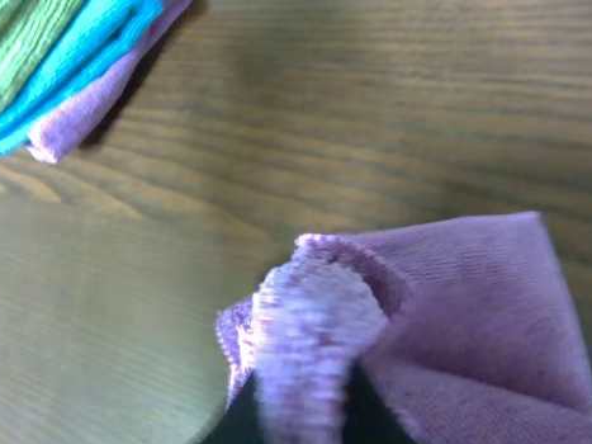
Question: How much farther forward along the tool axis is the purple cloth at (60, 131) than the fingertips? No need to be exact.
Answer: About 0.17 m.

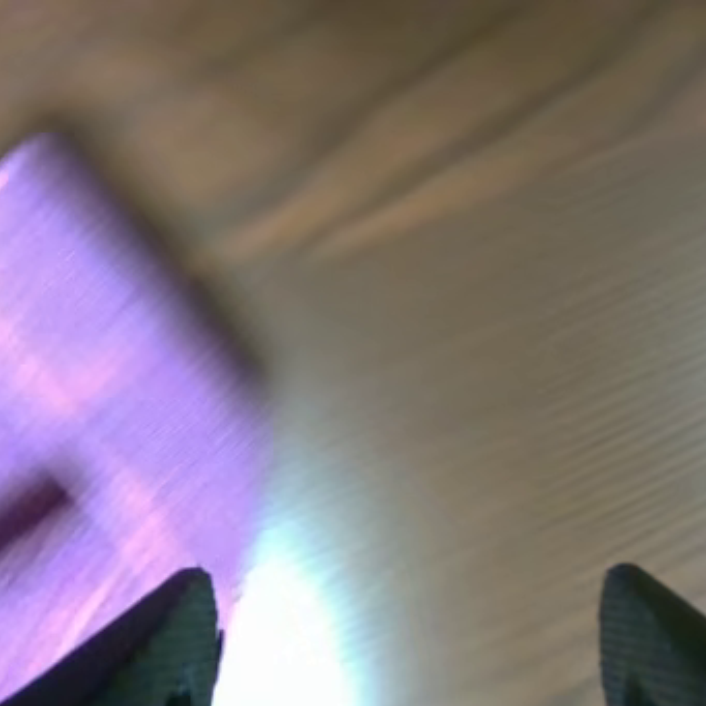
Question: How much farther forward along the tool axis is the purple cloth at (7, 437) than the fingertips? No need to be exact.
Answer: About 0.09 m.

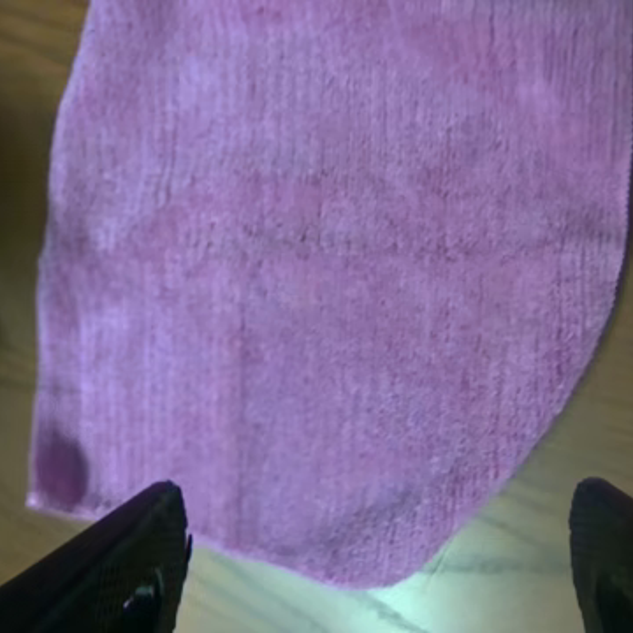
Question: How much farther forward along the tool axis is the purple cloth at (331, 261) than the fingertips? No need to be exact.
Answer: About 0.19 m.

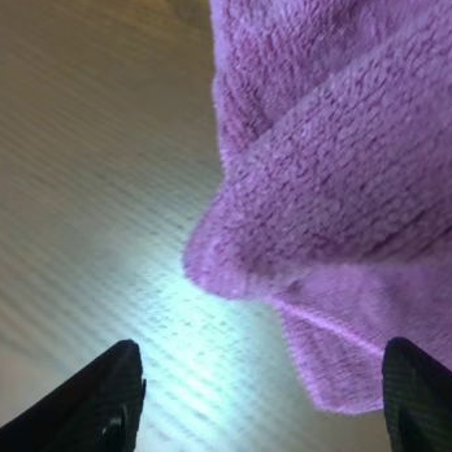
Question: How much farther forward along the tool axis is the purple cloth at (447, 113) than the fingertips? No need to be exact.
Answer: About 0.04 m.

